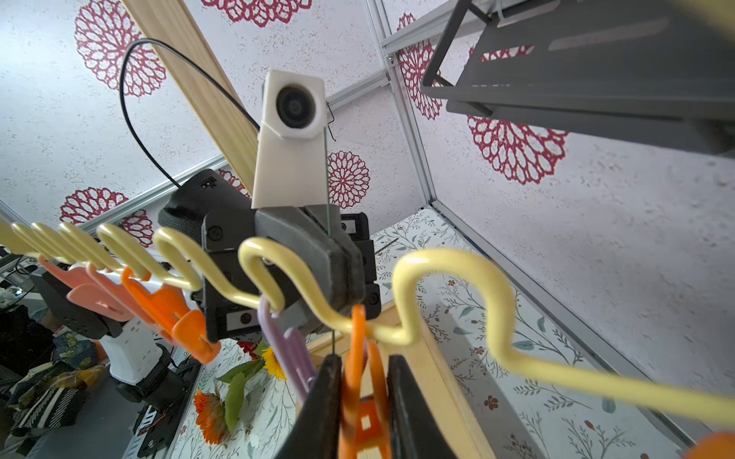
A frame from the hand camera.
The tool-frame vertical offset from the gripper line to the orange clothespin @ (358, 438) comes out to 1.1 centimeters down.
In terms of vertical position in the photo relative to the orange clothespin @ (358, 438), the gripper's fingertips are further up.
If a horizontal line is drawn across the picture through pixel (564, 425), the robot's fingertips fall above it.
